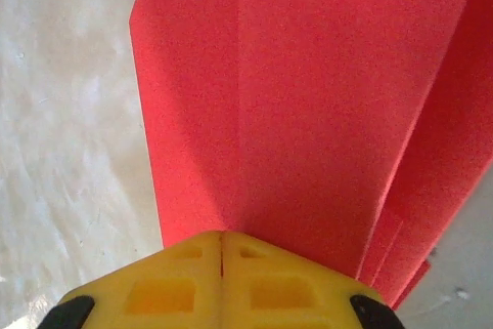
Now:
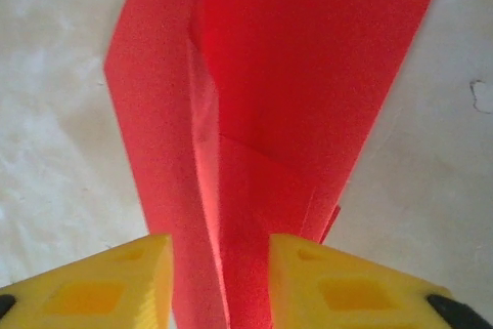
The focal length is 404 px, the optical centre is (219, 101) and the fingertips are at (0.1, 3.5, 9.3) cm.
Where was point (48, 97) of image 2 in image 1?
[103, 133]
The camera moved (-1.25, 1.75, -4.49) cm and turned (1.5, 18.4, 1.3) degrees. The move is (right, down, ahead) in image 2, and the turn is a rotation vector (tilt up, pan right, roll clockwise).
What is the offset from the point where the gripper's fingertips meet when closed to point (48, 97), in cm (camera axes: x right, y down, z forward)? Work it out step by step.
Same point in image 1: (103, 133)
Lens distortion: small
Corrected for the turn = (103, 133) rotated by (-1.5, -18.4, -1.3) degrees = (-57, 155)
Parallax in x = -57 − 48 = -105 px
Pixels from centre = -57 − 219 = -276 px
Depth = (focal length × move right − pixels from centre × move ahead) / parallax = (404 × (-1.25) − (-276) × (-4.49)) / (-105) = (-505 − 1239.24) / (-105) = -1744.24 / (-105) = 16.6 cm
Right of the camera = (x − centre x) × depth / focal length = (48 − 219) × 16.6 / 404 = -7.0 cm
Down from the camera = (y − centre y) × depth / focal length = (97 − 101) × 16.6 / 404 = -0.2 cm
From the fingertips = (right, down, depth) − fingertips = (-7.0, -0.2, 16.6) − (0.1, 3.5, 9.3) = (-7.1, -3.7, 7.3) cm
Between the fingers? no
